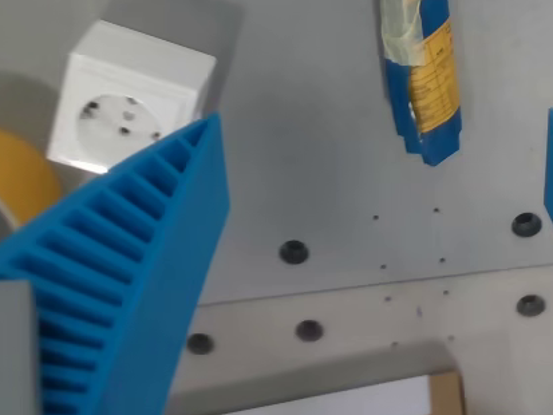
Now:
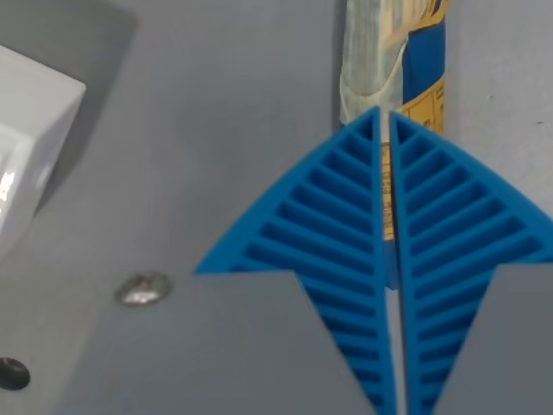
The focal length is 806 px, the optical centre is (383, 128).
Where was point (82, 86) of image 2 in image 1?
[214, 59]
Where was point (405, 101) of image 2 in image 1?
[424, 37]
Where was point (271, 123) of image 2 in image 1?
[338, 67]
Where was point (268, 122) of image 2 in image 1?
[336, 66]
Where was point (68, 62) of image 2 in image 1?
[202, 43]
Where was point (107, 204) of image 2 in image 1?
[236, 136]
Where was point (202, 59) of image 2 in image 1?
[288, 29]
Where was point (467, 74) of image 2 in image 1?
[466, 15]
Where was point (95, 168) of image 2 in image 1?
[226, 112]
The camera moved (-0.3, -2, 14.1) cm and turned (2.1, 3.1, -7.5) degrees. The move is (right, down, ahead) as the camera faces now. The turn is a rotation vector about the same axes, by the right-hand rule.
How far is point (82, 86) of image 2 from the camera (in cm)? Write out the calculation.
Match in image 1: (214, 59)
Lens distortion: small
Corrected for the turn = (214, 59) rotated by (-2.1, -3.1, 7.5) degrees = (177, 63)
Shift in x = 177 - 82 = 95 px
Pixels from centre = 177 - 383 = -206 px
Depth = (focal length * move right - pixels from centre * move ahead) / shift = (806 * (-0.3) - (-206) * 14.1) / 95 = (-241.8 - (-2904.6)) / 95 = 2662.8 / 95 = 28.0 cm
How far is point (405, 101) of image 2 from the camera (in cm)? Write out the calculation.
Match in image 1: (424, 37)
Lens distortion: small
Corrected for the turn = (424, 37) rotated by (-2.1, -3.1, 7.5) degrees = (390, 70)
Shift in y = 70 - 101 = -31 px
Pixels from centre = 70 - 128 = -58 px
Depth = (focal length * move down - pixels from centre * move ahead) / shift = (806 * (-2) - (-58) * 14.1) / (-31) = (-1612 - (-817.8)) / (-31) = -794.2 / (-31) = 25.6 cm
